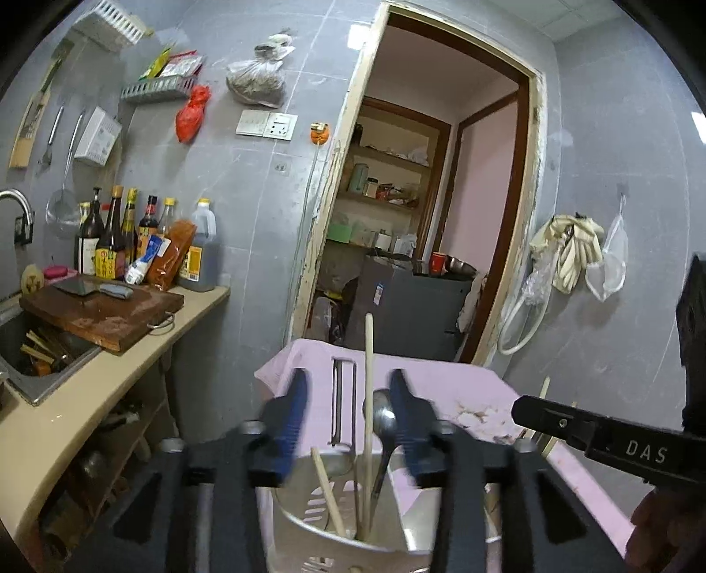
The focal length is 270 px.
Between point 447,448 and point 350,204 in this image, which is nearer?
point 447,448

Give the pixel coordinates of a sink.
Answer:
[26,347]

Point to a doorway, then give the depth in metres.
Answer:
(419, 220), 2.024 metres

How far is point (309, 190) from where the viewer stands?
719mm

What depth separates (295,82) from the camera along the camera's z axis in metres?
0.60

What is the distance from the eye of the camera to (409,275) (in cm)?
120.5

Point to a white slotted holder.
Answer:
[308, 524]

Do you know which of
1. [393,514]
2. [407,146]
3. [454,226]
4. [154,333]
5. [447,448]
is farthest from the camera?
[407,146]

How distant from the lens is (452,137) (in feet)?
5.73

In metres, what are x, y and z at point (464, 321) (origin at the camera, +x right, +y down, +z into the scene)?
(0.577, 0.072, 1.272)

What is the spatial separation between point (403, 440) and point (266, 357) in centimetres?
82.7

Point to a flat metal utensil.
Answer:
(338, 401)

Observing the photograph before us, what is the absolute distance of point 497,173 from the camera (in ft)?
4.01

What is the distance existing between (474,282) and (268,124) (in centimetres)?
116.0

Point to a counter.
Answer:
[110, 378]

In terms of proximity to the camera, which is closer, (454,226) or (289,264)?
(289,264)

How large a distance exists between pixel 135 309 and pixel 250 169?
0.50 m

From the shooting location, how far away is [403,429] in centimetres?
8.5

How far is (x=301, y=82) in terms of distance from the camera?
60.2cm

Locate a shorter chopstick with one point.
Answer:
[326, 485]

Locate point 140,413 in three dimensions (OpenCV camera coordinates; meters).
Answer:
(-0.621, 0.316, 0.590)

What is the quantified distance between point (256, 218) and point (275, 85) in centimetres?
40.3

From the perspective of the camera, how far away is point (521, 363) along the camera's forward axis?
35.06 inches
